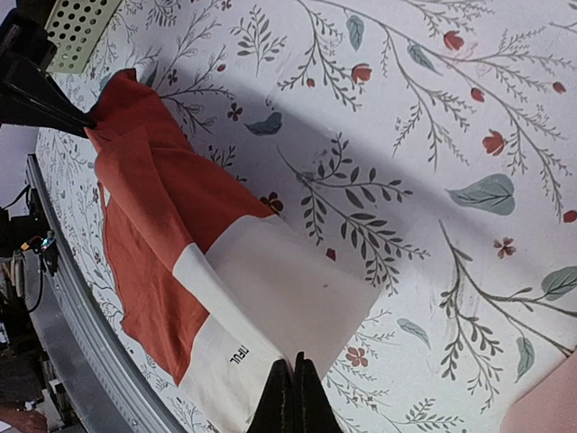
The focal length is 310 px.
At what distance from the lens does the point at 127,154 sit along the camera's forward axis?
5.81 inches

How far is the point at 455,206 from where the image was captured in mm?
133

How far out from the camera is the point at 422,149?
13.9 cm

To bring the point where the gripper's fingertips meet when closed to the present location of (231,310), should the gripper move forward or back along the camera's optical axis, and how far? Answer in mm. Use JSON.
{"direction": "forward", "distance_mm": 24}

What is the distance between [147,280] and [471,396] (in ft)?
0.88

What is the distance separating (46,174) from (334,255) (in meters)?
0.55

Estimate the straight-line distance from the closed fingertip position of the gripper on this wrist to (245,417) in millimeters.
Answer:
175

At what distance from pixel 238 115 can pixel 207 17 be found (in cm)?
9.7

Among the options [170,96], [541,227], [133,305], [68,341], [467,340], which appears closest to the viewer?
[541,227]

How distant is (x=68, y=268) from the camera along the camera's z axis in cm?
40.4

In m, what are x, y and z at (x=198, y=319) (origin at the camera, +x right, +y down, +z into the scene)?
(-0.072, 0.083, 0.226)

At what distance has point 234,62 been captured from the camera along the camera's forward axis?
0.19 metres

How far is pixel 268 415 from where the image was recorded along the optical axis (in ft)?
0.20

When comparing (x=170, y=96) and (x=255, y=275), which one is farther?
(x=170, y=96)

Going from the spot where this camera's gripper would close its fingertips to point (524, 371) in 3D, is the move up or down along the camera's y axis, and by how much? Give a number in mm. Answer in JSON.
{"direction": "down", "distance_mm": 30}

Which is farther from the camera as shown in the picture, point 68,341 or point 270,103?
point 68,341

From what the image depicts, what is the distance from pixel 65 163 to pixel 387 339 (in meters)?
0.47

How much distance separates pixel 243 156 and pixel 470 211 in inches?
5.40

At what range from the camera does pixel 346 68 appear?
0.506 feet

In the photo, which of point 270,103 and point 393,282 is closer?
point 393,282

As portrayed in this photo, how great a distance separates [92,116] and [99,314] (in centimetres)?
31.4

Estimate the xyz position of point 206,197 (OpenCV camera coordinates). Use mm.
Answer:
(-44, -9, 157)

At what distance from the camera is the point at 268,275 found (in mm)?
137

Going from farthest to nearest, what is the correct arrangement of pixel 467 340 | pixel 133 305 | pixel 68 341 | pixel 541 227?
pixel 68 341
pixel 133 305
pixel 467 340
pixel 541 227

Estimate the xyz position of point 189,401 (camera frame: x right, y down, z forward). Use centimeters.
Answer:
(-10.0, 18.7, 25.8)

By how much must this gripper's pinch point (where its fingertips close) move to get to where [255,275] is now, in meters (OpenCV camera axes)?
(-0.017, -0.025, 0.041)

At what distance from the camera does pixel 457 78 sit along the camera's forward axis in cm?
12.5
